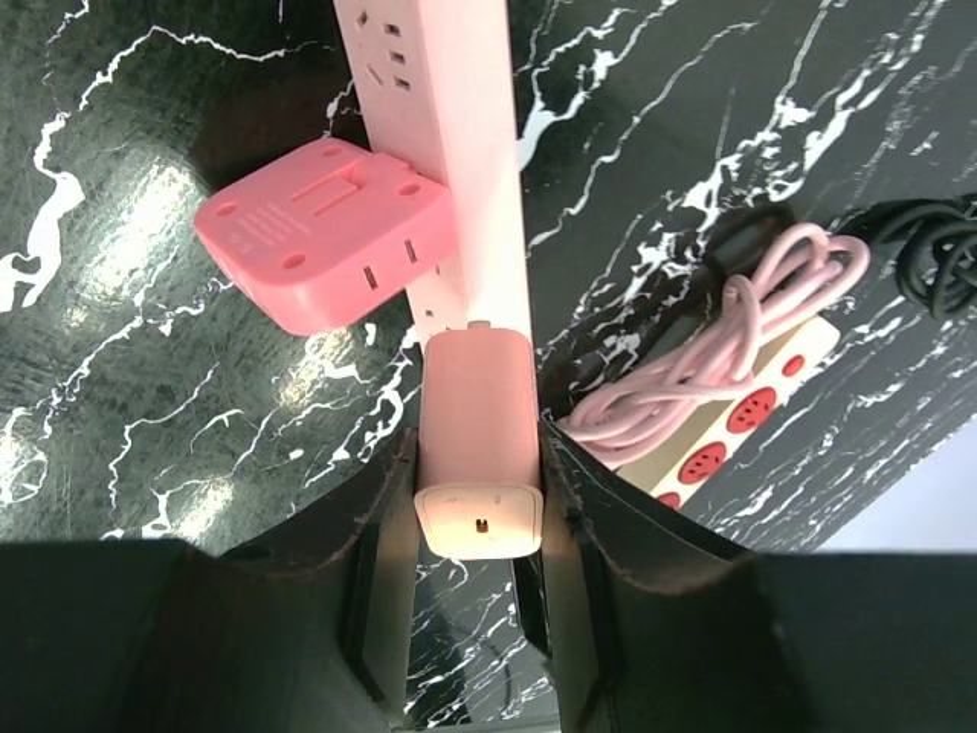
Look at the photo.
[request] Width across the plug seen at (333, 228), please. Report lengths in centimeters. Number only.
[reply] 5.4
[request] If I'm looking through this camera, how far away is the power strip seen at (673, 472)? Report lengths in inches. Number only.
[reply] 14.4
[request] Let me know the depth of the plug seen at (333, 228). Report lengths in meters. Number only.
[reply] 0.147
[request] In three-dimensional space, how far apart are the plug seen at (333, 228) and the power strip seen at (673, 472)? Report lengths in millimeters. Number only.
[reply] 284
